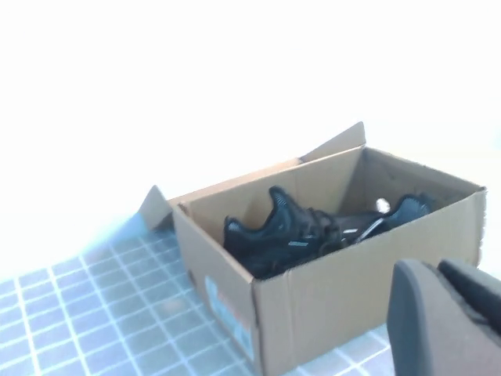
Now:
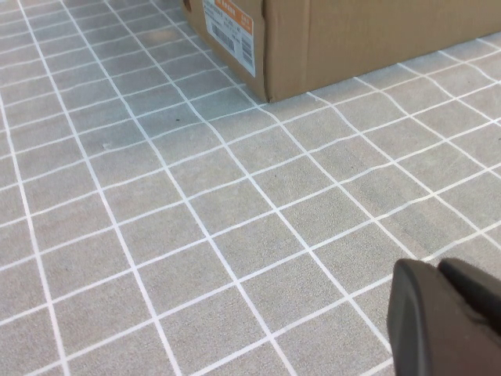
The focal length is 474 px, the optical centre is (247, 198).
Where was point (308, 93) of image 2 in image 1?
[298, 368]
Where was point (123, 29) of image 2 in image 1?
[140, 299]
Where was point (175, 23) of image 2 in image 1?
[184, 290]
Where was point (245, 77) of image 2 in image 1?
[245, 356]
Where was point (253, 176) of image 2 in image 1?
out of view
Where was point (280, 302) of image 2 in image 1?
out of view
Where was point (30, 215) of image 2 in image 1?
out of view
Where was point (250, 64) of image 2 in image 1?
[249, 351]
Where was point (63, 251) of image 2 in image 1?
out of view
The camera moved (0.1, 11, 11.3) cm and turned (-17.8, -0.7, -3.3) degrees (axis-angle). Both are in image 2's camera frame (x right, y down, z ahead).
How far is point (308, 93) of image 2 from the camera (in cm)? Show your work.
Match in image 1: (298, 368)
Lens distortion: small
Corrected for the turn = (298, 368) rotated by (17.8, 0.7, 3.3) degrees = (296, 217)
Shift in y = 217 − 93 = 124 px
Pixels from centre = 217 − 198 = 19 px
Depth = (focal length × move down − pixels from centre × move ahead) ÷ shift = (474 × 11 − 19 × 11.3) ÷ 124 = (5214 − 214.7) ÷ 124 = 4999.3 ÷ 124 = 40.3 cm
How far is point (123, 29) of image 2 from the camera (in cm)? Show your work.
Match in image 1: (140, 299)
Lens distortion: small
Corrected for the turn = (140, 299) rotated by (17.8, 0.7, 3.3) degrees = (146, 144)
Shift in y = 144 − 29 = 115 px
Pixels from centre = 144 − 198 = -54 px
Depth = (focal length × move down − pixels from centre × move ahead) ÷ shift = (474 × 11 − (-54) × 11.3) ÷ 115 = (5214 − (-610.2)) ÷ 115 = 5824.2 ÷ 115 = 50.6 cm
